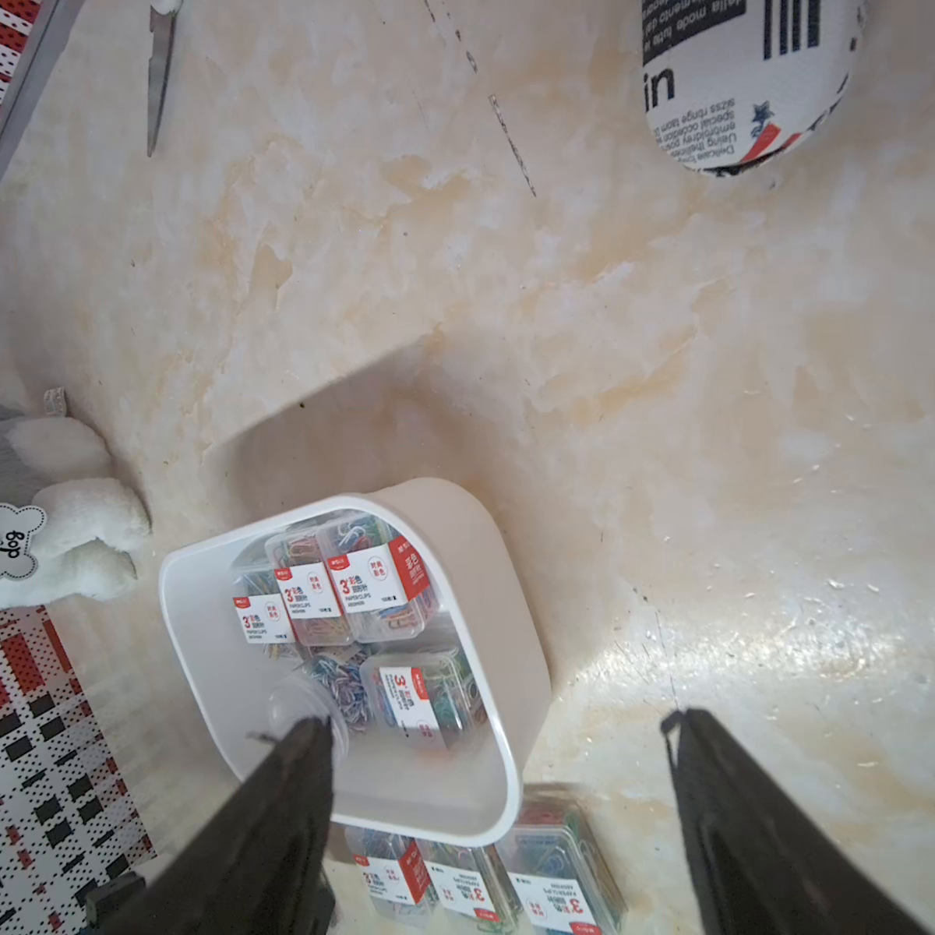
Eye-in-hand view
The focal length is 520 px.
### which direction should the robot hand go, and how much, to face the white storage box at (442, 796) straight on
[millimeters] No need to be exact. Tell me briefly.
I'd say 29 mm to the left and 180 mm down.

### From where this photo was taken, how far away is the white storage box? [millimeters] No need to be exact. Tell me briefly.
Close to 273 mm.

